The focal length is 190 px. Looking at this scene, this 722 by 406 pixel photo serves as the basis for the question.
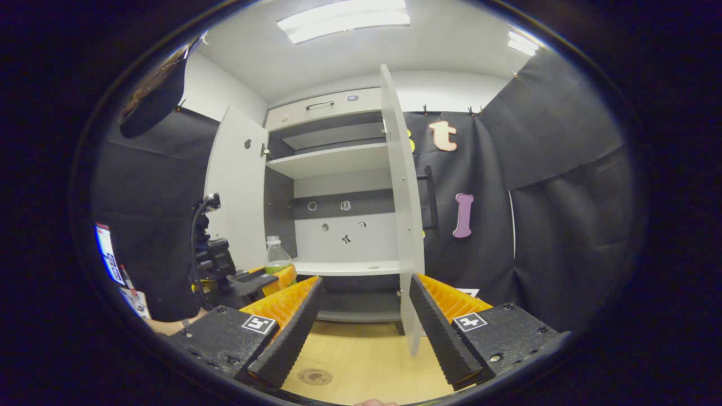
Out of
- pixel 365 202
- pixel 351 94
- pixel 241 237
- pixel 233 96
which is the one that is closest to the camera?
pixel 241 237

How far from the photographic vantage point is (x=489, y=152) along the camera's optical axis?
3.063ft

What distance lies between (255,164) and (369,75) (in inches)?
76.51

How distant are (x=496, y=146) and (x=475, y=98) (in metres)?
0.62

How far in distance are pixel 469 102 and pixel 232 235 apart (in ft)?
5.86

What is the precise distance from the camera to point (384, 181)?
2.693 feet

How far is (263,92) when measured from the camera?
1594 mm

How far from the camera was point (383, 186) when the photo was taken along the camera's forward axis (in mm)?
823

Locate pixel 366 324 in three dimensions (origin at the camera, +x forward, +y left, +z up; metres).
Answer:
(0.648, -0.019, -0.594)

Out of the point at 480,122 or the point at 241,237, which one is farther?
the point at 480,122

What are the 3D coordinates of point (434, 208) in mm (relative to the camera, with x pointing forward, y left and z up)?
(296, -125, -2)

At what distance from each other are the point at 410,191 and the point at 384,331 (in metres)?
0.68

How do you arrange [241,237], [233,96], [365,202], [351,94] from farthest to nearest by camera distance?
[233,96]
[365,202]
[351,94]
[241,237]

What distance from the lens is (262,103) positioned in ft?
5.61

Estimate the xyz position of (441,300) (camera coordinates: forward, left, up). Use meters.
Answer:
(0.097, -0.053, -0.071)

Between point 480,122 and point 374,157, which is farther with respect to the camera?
point 480,122

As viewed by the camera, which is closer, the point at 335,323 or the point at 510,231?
the point at 335,323

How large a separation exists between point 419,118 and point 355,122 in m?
0.70

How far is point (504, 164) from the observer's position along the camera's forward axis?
864mm

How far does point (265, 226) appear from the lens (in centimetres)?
61.7

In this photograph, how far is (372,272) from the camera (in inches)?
21.32

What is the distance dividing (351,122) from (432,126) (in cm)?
71.2

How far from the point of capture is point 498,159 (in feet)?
2.98
